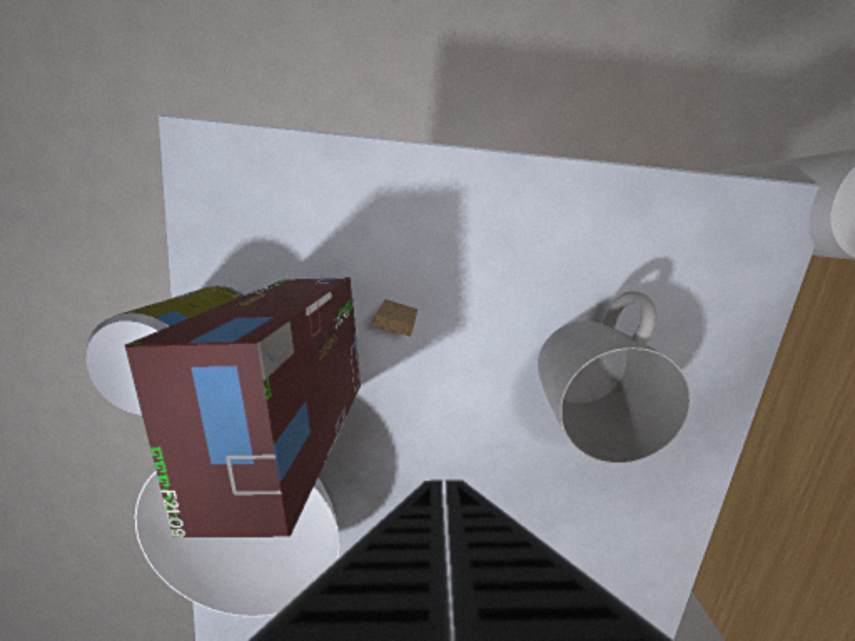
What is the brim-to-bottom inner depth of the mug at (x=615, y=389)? 8.5 cm
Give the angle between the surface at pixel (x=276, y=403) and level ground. 88°
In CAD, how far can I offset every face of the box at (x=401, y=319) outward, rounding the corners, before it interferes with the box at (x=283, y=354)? 2.6 cm
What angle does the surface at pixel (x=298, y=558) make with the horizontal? 57°
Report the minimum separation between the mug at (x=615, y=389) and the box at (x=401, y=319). 11.4 cm
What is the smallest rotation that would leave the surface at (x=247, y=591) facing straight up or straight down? 63°
